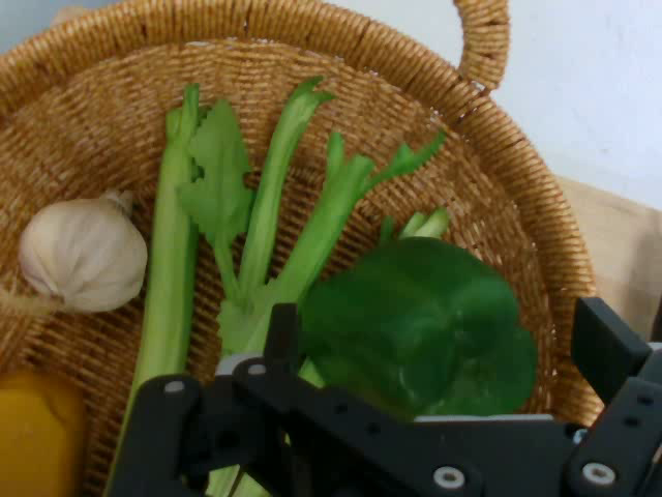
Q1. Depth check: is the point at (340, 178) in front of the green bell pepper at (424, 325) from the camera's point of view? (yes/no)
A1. no

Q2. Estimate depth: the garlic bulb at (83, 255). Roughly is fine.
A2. 23 centimeters

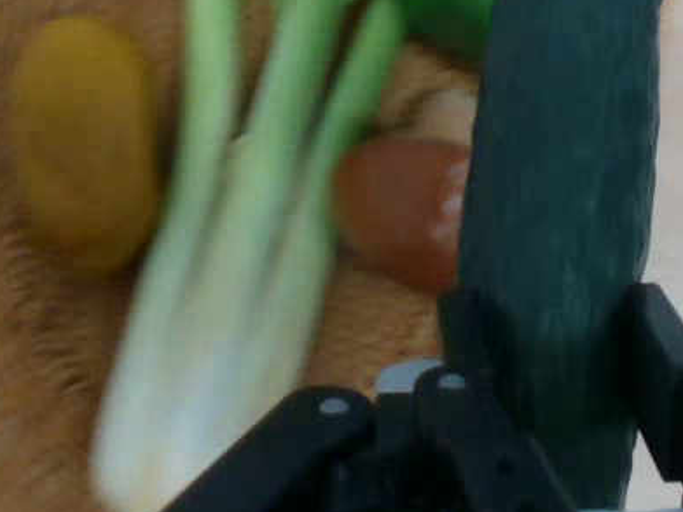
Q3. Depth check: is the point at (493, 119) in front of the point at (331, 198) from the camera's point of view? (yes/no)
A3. yes

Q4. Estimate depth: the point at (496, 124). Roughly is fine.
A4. 19 centimeters

